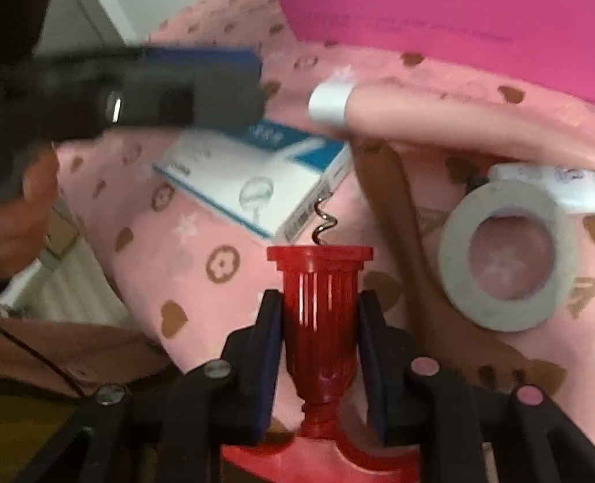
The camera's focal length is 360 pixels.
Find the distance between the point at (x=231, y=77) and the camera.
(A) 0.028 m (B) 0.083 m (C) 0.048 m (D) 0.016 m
(B) 0.083 m
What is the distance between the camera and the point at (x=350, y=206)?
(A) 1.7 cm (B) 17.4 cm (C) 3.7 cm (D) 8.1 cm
(B) 17.4 cm
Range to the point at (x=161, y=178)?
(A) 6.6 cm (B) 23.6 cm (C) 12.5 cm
(B) 23.6 cm
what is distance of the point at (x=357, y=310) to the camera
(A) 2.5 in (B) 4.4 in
(B) 4.4 in
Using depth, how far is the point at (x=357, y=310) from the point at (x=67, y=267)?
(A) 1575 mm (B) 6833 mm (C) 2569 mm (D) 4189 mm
(A) 1575 mm
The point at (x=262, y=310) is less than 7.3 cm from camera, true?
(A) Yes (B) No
(B) No
